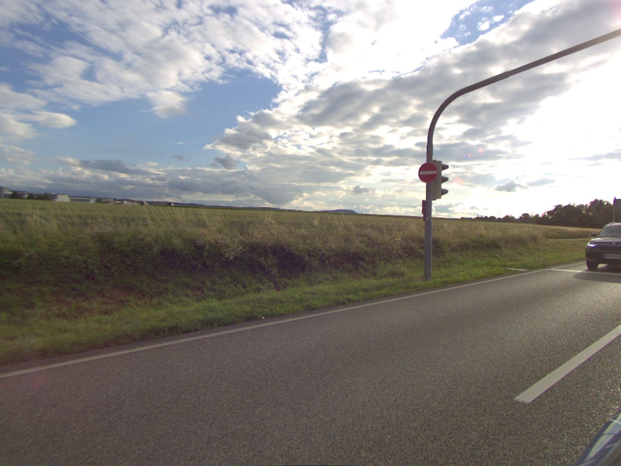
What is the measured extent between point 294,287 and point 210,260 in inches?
106

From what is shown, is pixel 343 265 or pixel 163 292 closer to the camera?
pixel 163 292

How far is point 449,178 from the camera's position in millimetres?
11356

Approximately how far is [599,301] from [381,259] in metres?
7.65

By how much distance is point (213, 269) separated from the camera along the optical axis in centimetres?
1030

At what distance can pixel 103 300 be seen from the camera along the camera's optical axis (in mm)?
8147

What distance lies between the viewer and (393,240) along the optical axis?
1606 centimetres

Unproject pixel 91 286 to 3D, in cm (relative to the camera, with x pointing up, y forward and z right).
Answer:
(-111, 843, -478)

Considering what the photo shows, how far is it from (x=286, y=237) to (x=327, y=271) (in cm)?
173

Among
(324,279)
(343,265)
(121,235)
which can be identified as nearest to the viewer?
(121,235)

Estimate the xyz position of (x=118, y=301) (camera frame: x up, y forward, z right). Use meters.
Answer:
(-1.40, 8.31, -4.13)

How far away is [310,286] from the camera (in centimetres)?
973

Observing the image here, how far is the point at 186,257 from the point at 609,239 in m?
13.7

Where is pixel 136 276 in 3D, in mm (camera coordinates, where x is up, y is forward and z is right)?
(-987, 9116, -4103)

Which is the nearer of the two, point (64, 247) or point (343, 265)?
point (64, 247)

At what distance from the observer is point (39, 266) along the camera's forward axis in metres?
8.22

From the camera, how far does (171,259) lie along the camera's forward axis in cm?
990

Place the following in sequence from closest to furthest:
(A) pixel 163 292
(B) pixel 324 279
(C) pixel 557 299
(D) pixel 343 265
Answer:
(C) pixel 557 299
(A) pixel 163 292
(B) pixel 324 279
(D) pixel 343 265

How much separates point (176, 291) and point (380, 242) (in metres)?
8.72

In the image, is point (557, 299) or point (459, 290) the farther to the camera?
point (459, 290)

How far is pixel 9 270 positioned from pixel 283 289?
19.9ft

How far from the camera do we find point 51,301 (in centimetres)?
776

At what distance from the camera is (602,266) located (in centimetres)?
1420
